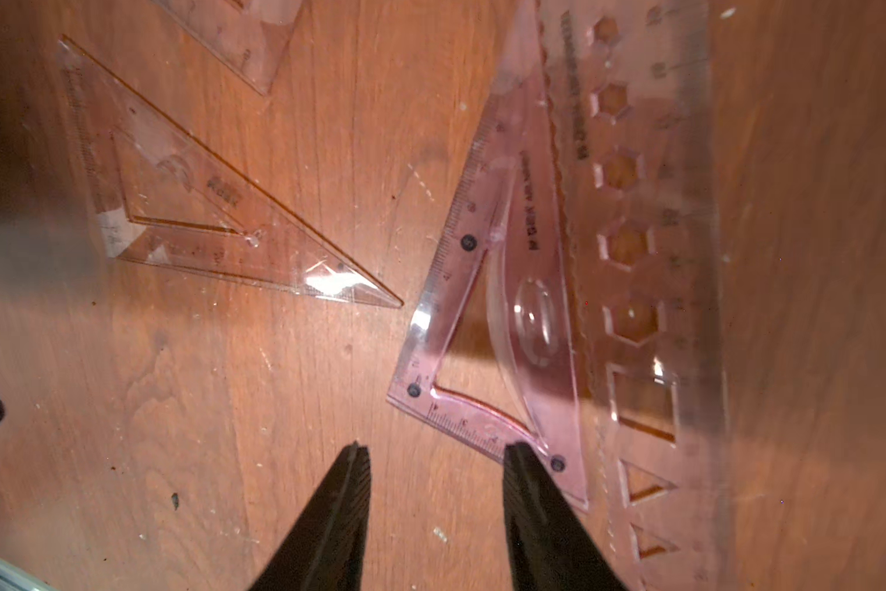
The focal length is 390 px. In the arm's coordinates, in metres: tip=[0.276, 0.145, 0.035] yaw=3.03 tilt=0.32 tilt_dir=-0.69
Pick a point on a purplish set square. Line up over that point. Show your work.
Purplish set square: at (539, 265)
Where the gripper would land: (469, 401)
Error right in the picture ≈ 0.018 m
Error up in the picture ≈ 0.043 m
Picture right, in the arm's axes = (cos(yaw), sin(yaw)) = (cos(3.03), sin(3.03)) = (-0.994, 0.111)
Picture up, in the arm's axes = (-sin(yaw), cos(yaw)) = (-0.111, -0.994)
Move = error right · picture right + error up · picture up = 0.018 · (-0.994, 0.111) + 0.043 · (-0.111, -0.994) = (-0.023, -0.041) m
New position = tip + move = (0.276, 0.145) + (-0.023, -0.041) = (0.253, 0.104) m
Distance to move = √((-0.023)² + (-0.041)²) = 0.047 m
Lined up already (within 0.02 m)? 0.047 ≥ 0.02, so no
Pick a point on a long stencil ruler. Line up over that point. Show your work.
Long stencil ruler: at (679, 175)
Where the gripper would land: (469, 401)
Error right in the picture ≈ 0.047 m
Error up in the picture ≈ 0.066 m
Picture right, in the arm's axes = (cos(yaw), sin(yaw)) = (cos(3.03), sin(3.03)) = (-0.994, 0.111)
Picture up, in the arm's axes = (-sin(yaw), cos(yaw)) = (-0.111, -0.994)
Move = error right · picture right + error up · picture up = 0.047 · (-0.994, 0.111) + 0.066 · (-0.111, -0.994) = (-0.054, -0.060) m
New position = tip + move = (0.276, 0.145) + (-0.054, -0.060) = (0.222, 0.085) m
Distance to move = √((-0.054)² + (-0.060)²) = 0.081 m
Lined up already (within 0.02 m)? 0.081 ≥ 0.02, so no
